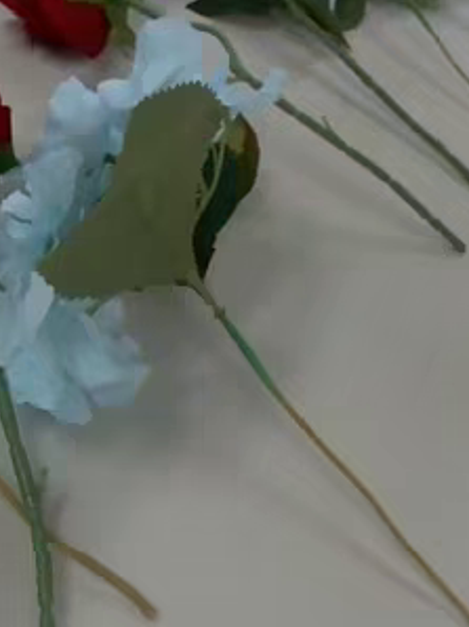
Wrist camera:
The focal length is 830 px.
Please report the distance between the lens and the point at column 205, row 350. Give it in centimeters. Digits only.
39.5
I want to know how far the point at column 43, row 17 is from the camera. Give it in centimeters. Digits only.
44.7
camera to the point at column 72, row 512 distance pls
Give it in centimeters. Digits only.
32.6
